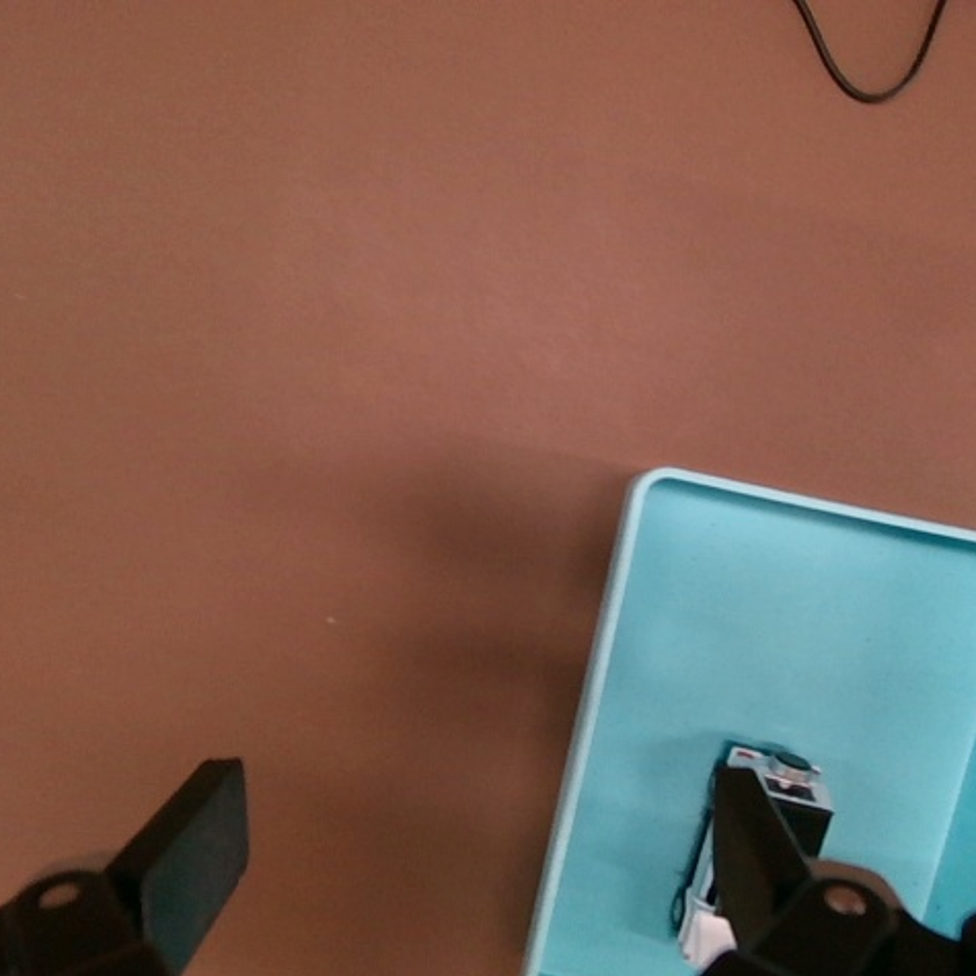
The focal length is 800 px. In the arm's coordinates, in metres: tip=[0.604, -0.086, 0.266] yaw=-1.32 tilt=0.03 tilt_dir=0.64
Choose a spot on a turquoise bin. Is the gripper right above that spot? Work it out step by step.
Turquoise bin: pixel (970, 679)
Where the gripper would land: (519, 562)
Error right in the picture ≈ 0.249 m
Error up in the picture ≈ -0.071 m
Picture right, in the arm's axes = (cos(yaw), sin(yaw)) = (cos(-1.32), sin(-1.32)) = (0.248, -0.969)
Picture up, in the arm's axes = (-sin(yaw), cos(yaw)) = (0.969, 0.248)
Move = error right × picture right + error up × picture up = 0.249 × (0.248, -0.969) + (-0.071) × (0.969, 0.248) = (-0.007, -0.259) m
Goal = tip + move = (0.604, -0.086) + (-0.007, -0.259) = (0.597, -0.345) m
Length of the move = √((-0.007)² + (-0.259)²) = 0.259 m
Lined up (within 0.02 m)? 0.259 ≥ 0.02, so no
